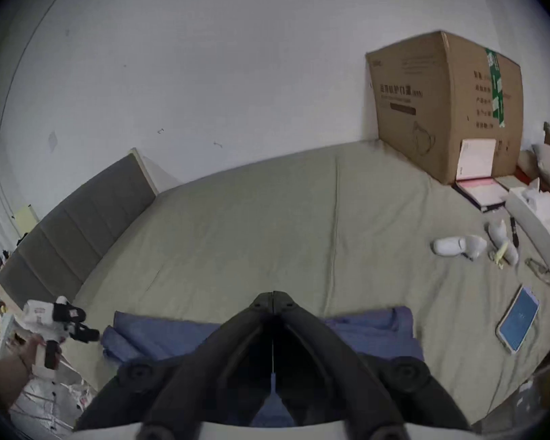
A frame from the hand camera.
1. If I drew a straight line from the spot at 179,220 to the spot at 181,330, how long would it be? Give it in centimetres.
roughly 52.1 cm
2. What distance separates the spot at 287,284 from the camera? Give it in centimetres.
Maybe 36.9 cm.
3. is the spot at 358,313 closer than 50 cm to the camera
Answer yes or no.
yes
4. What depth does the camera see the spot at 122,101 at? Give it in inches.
That's 32.8 in.
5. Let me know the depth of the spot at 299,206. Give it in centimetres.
Its depth is about 58.2 cm.
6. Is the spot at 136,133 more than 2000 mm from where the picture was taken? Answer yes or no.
no
